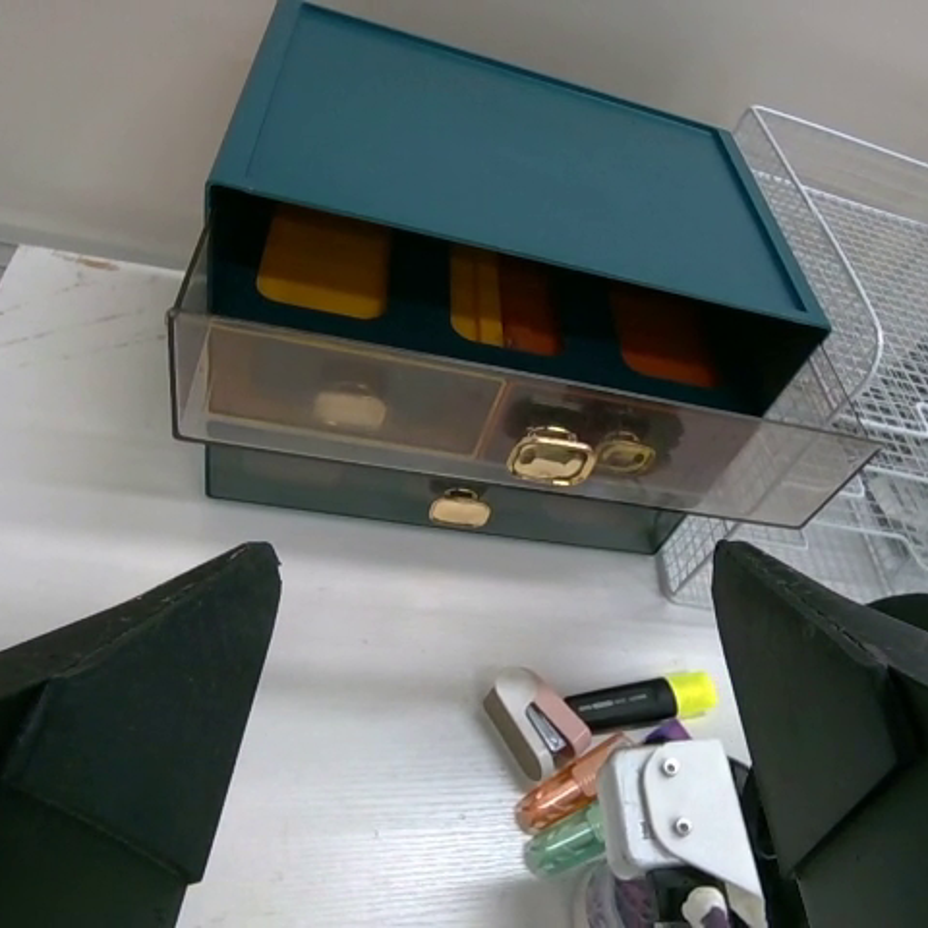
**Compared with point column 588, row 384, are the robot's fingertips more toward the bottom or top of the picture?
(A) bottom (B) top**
(A) bottom

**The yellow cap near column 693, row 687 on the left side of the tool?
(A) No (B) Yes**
(A) No

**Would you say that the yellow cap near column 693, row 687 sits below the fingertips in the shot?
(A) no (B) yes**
(B) yes

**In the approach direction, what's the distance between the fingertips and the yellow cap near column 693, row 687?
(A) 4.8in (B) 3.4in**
(A) 4.8in

